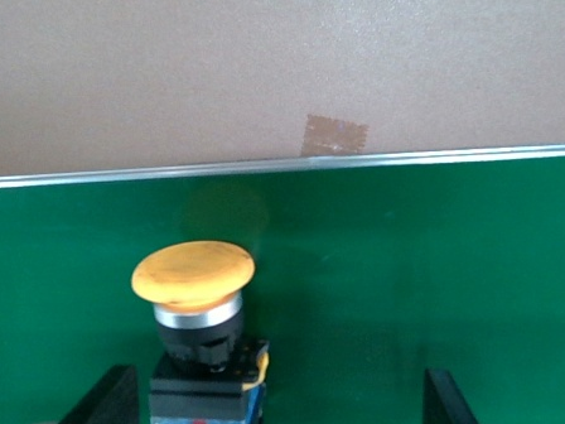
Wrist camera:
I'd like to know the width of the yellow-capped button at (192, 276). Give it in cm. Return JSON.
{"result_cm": 3.9}
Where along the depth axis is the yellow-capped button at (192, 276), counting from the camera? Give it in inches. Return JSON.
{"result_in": 6.3}
